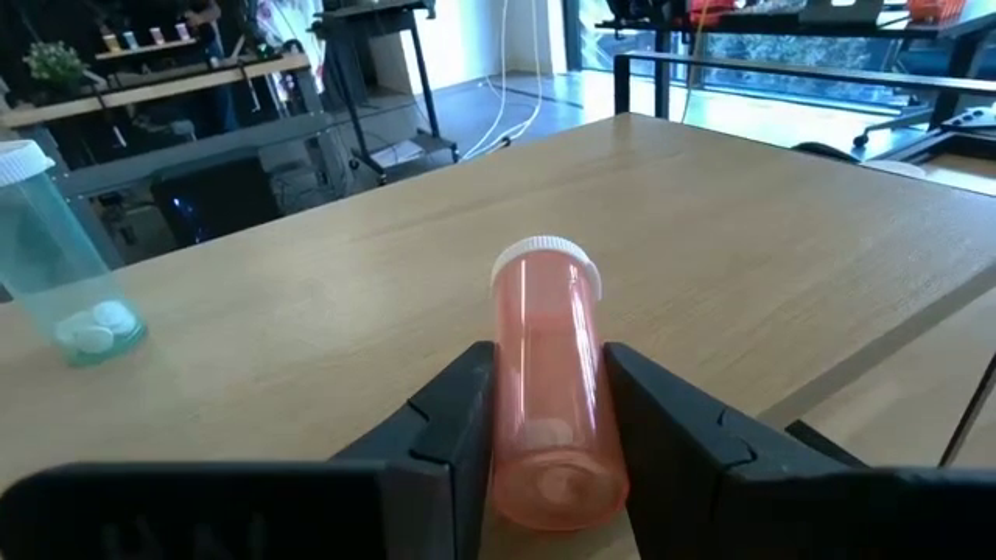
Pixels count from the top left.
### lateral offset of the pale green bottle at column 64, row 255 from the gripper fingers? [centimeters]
13.1 cm left.

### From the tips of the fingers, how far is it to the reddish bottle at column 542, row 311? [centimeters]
1.3 cm.

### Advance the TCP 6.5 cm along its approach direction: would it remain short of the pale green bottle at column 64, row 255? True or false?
False.

